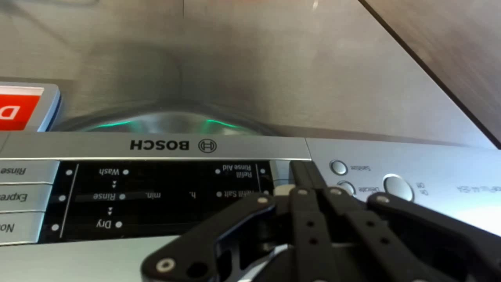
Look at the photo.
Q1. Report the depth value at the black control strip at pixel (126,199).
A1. The distance from the camera to the black control strip at pixel (126,199) is 155 mm.

